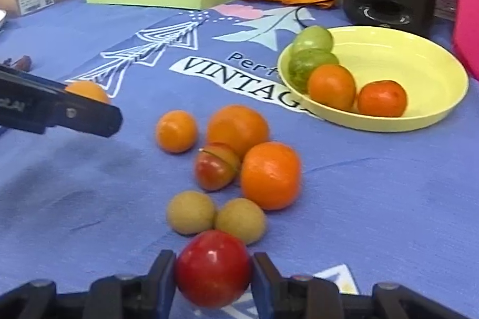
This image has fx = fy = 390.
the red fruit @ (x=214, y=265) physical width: 2.5 centimeters
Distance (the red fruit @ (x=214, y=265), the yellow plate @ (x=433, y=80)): 32.9 centimeters
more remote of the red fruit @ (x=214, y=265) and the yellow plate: the yellow plate
